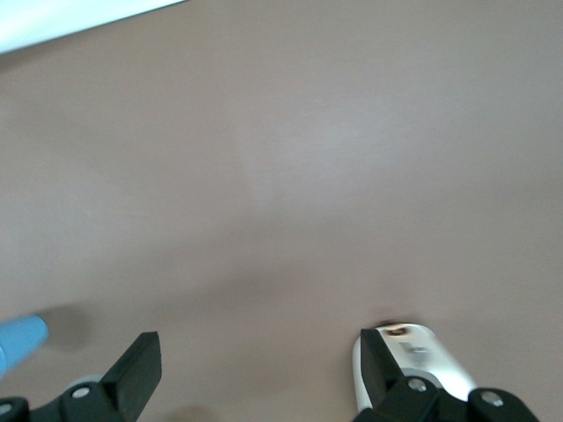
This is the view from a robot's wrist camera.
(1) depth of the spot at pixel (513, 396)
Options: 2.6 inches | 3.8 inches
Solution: 3.8 inches
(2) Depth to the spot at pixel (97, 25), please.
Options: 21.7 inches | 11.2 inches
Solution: 21.7 inches
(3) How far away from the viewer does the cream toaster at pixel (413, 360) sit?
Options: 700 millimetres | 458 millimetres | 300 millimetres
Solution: 458 millimetres
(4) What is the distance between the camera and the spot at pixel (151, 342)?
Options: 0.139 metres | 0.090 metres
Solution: 0.139 metres
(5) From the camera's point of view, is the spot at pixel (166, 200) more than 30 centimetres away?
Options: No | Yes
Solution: Yes
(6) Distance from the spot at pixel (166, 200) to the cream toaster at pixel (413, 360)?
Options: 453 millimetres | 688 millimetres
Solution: 453 millimetres
